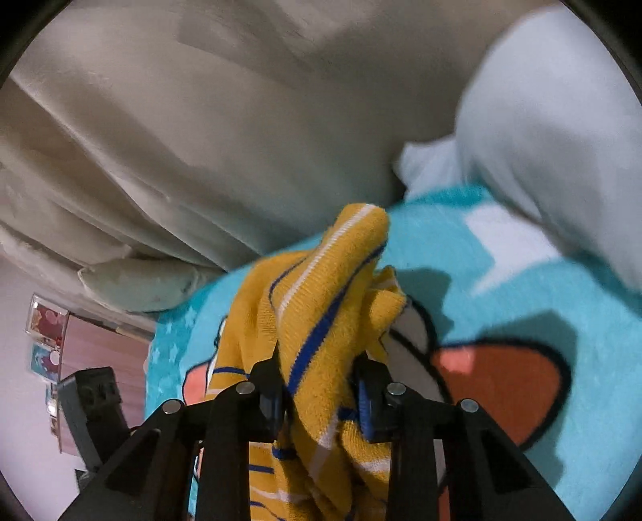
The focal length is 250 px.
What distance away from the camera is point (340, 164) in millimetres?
241

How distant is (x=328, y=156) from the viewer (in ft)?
0.752

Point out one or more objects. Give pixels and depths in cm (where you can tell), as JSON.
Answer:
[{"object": "knit", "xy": [321, 297], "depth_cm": 9.1}, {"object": "pale blue plush pillow", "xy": [554, 132]}, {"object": "cushion", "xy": [141, 281], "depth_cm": 39.6}]

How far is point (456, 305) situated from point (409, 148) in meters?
0.174

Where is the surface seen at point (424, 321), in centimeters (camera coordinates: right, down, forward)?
(8.1, 3.4, 17.3)

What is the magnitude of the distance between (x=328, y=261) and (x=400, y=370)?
4.73 inches

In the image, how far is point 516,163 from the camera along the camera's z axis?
0.100 m

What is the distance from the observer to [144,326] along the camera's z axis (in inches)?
48.38

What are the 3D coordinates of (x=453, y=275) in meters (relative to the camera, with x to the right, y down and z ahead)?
(0.104, -0.001, 0.170)

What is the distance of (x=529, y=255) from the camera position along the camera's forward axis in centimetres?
13.0

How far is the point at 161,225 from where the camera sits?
0.335 meters

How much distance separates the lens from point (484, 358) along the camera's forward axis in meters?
0.134

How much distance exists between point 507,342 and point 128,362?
2.123m

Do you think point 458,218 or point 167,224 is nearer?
point 458,218

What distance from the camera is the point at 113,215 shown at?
288mm

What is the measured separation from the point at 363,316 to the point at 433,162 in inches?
8.03

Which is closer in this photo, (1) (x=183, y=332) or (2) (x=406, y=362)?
(2) (x=406, y=362)

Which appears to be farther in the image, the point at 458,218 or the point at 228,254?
the point at 228,254
